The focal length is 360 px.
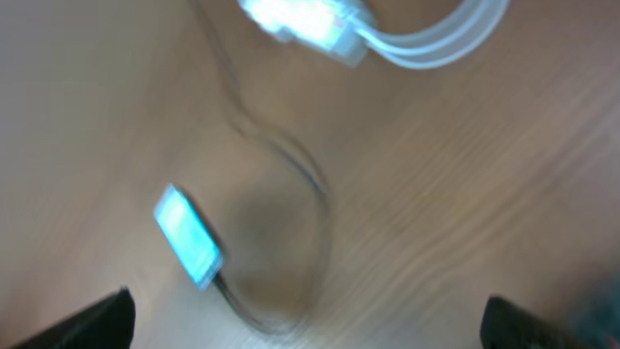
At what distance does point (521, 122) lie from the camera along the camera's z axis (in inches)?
12.82

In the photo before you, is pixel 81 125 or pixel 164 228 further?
pixel 81 125

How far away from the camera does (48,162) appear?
0.735 meters

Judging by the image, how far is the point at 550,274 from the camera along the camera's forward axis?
0.954 ft

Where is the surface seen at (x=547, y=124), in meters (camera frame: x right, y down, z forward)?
(0.207, -0.044, 0.314)

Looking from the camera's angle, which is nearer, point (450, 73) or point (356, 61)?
point (450, 73)

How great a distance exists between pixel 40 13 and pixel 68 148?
27.2 centimetres

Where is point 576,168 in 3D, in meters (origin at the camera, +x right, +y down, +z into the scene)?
(0.219, -0.005, 0.296)

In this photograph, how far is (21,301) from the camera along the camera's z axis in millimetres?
849

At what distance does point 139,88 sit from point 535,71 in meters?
0.688

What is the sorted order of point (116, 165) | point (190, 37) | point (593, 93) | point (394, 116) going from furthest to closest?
point (116, 165) > point (190, 37) > point (394, 116) > point (593, 93)

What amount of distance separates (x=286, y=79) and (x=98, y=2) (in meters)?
0.381

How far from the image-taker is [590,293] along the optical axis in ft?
0.901

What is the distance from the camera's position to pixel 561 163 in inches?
11.91

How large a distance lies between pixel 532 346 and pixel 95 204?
823 mm

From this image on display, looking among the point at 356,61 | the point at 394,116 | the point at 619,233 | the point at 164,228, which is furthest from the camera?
the point at 164,228

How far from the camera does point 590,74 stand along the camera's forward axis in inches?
11.97

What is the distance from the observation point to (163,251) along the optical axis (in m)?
0.578

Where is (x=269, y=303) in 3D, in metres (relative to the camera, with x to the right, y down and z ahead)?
(-0.049, 0.158, 0.439)

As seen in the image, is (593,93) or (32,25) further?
(32,25)

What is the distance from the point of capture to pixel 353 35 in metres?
0.439

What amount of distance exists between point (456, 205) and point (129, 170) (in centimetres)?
59.6

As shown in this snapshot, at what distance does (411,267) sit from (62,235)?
785 mm
